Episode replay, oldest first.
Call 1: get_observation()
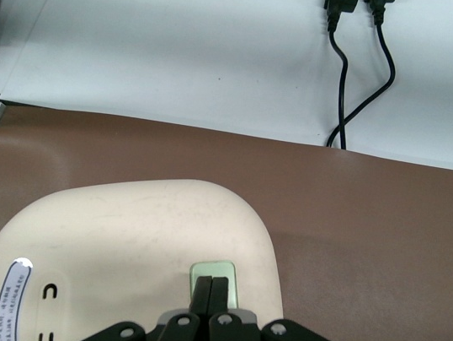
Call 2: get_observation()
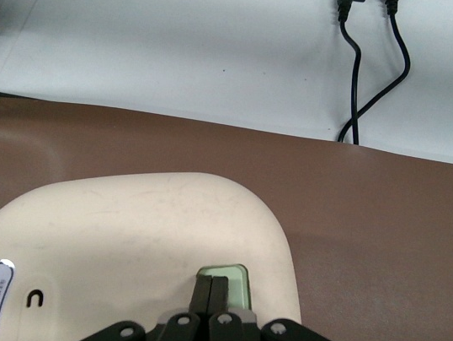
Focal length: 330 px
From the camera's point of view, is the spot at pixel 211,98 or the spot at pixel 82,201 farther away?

spot at pixel 211,98

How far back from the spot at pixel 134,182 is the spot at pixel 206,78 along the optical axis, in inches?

9.4

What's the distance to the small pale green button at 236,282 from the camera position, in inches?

6.1

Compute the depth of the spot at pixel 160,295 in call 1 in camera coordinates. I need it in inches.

7.1

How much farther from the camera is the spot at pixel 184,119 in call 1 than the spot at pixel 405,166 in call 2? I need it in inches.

2.8

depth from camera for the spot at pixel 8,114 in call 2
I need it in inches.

16.0

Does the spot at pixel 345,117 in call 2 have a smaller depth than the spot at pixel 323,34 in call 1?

Yes

